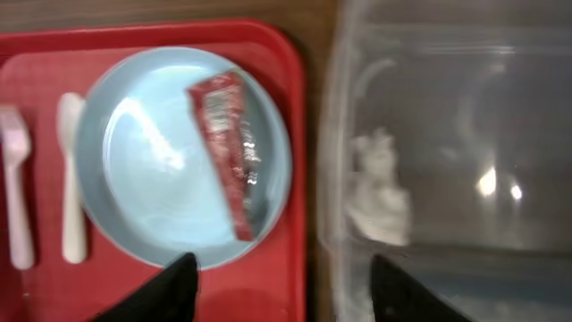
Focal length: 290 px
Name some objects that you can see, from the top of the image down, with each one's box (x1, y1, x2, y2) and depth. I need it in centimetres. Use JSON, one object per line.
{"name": "clear plastic bin", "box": [318, 0, 572, 322], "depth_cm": 22.7}
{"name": "red tray", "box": [0, 20, 306, 322], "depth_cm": 26.1}
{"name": "light blue plate", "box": [75, 47, 291, 269], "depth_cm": 25.7}
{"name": "red snack wrapper", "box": [188, 72, 253, 241], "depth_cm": 22.6}
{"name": "white plastic spoon", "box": [57, 93, 87, 264], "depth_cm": 25.0}
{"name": "white plastic spoon", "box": [0, 106, 34, 269], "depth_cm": 26.3}

